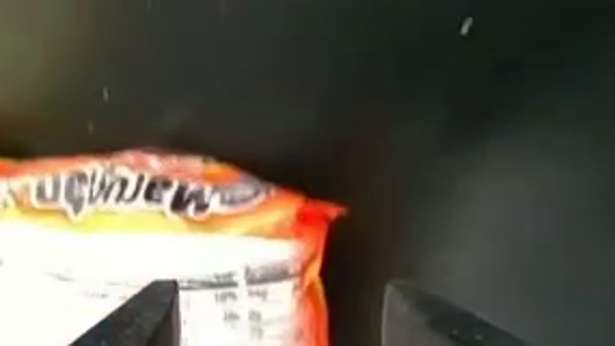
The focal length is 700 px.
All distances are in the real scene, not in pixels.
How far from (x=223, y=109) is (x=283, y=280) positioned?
0.138 ft

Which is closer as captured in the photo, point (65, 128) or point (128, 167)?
point (128, 167)

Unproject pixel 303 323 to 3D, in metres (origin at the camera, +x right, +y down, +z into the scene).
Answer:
(-0.001, 0.032, 0.147)

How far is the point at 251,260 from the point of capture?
0.139m

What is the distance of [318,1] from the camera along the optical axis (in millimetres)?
144

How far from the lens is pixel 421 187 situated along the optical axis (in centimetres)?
15.3

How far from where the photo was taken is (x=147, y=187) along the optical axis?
5.53 inches

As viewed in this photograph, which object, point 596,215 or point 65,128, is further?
point 65,128

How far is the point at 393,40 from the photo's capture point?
143 millimetres

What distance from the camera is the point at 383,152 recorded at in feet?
0.499

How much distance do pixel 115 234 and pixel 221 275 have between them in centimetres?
2.4

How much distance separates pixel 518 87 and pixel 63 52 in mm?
103

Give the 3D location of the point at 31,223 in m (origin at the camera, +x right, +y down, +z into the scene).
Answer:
(-0.059, 0.011, 0.144)

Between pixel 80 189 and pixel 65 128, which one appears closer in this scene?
pixel 80 189

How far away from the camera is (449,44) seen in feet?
0.461

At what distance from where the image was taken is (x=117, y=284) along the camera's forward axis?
0.144 meters

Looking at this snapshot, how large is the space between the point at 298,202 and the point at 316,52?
31 millimetres

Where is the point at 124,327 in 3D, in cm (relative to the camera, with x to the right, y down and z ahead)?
(-2.3, 1.9, 8.3)

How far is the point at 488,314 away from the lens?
0.159 metres

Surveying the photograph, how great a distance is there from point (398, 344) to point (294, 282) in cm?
4.7

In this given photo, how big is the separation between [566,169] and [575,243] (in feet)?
0.052
